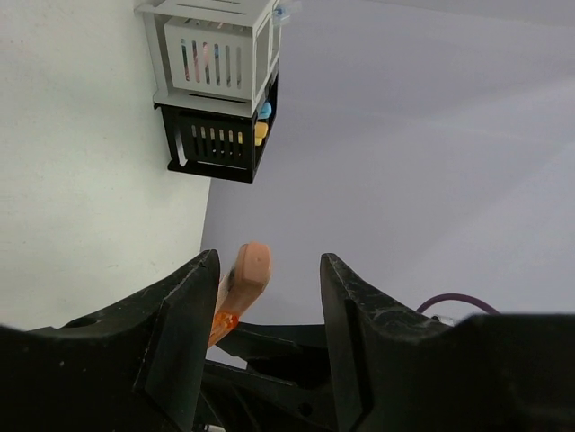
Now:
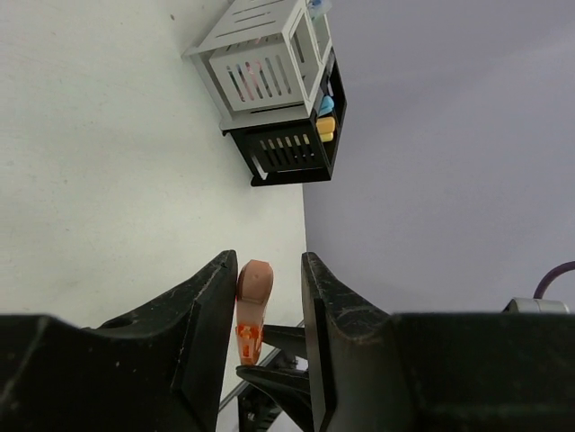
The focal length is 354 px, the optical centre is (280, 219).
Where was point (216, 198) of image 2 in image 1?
[132, 172]
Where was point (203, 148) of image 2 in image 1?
[132, 114]
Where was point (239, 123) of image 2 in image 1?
[174, 101]
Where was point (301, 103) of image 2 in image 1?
[246, 102]
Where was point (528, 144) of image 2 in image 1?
[408, 194]
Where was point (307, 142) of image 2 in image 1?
[240, 141]
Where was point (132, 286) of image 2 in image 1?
[22, 249]
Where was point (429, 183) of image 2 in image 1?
[327, 207]
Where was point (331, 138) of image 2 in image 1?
[259, 143]
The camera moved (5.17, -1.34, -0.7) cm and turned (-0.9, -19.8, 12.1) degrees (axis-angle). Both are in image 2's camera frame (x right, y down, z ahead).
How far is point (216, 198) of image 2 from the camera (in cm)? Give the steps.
Match in image 1: (132, 172)
Lens distortion: small
With the camera's turn undone = (132, 172) rotated by (0.9, 19.8, -12.1) degrees = (255, 188)
Shift in x = 255 - 216 = 39 px
Pixels from centre = 255 - 280 = -25 px
Depth = (focal length * move right - pixels from centre * move ahead) / shift = (354 * 5.17 - (-25) * (-0.7)) / 39 = (1830.18 - 17.5) / 39 = 1812.68 / 39 = 46.5 cm
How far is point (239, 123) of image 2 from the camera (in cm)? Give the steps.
Match in image 1: (174, 101)
Lens distortion: small
With the camera's turn undone = (174, 101) rotated by (0.9, 19.8, -12.1) degrees = (277, 112)
Shift in x = 277 - 239 = 38 px
Pixels from centre = 277 - 280 = -3 px
Depth = (focal length * move right - pixels from centre * move ahead) / shift = (354 * 5.17 - (-3) * (-0.7)) / 38 = (1830.18 - 2.1) / 38 = 1828.08 / 38 = 48.1 cm
